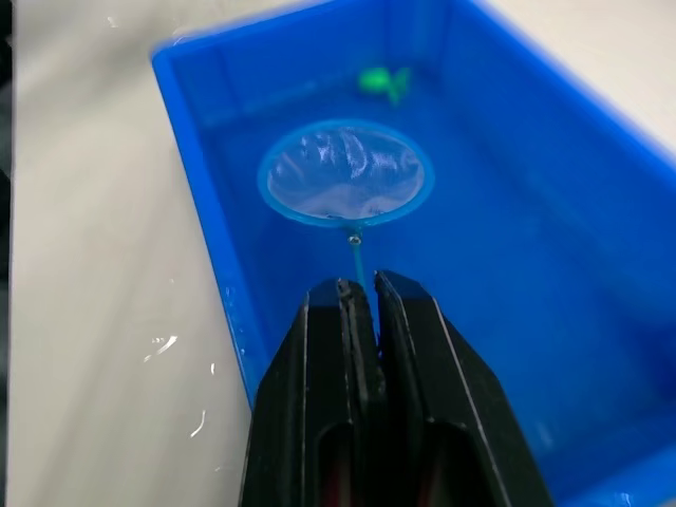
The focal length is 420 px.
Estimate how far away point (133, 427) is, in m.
0.219
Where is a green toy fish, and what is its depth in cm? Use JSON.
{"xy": [376, 81], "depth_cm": 29.6}
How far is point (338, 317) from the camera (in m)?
0.071
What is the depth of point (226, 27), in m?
0.254
